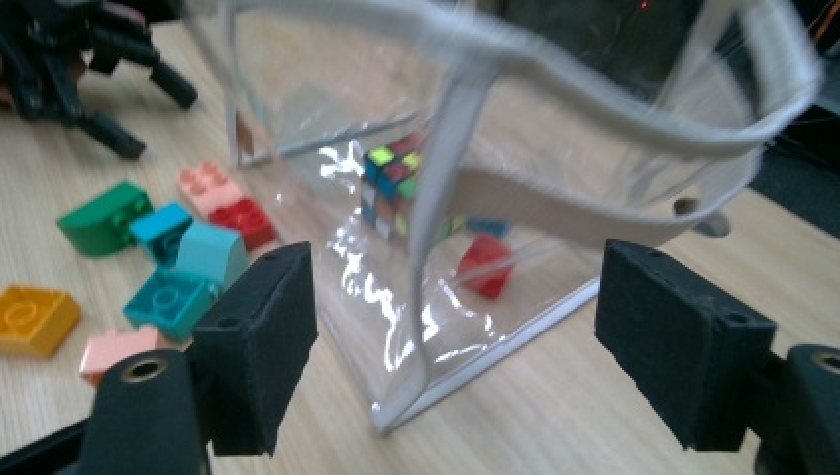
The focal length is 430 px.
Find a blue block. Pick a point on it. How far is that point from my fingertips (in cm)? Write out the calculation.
Where the fingertips would meet: pixel (453, 263), depth: about 11.2 cm
Blue block: pixel (159, 228), depth: about 26.3 cm
Ahead = object depth - fingertip depth = 26.3 - 11.2 = 15.1 cm
Right of the fingertips: about -16.8 cm
Down from the fingertips: about -1.2 cm
Distance = sqrt(ahead^2 + right^2 + down^2) = sqrt(15.1^2 + (-16.8)^2 + (-1.2)^2) = 22.6 cm
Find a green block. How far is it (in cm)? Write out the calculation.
Position in the image: (94, 224)
Opposite edges: (95, 197), (124, 247)
Size in the image = sqrt((124 - 95)^2 + (247 - 197)^2) = 58 px
True size: about 3.5 cm
Depth = focal length * true size / size in the image = 430 * 3.5 / 58 = 25.9 cm
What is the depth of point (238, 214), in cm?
29.4
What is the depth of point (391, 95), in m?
0.458
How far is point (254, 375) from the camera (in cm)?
6.7
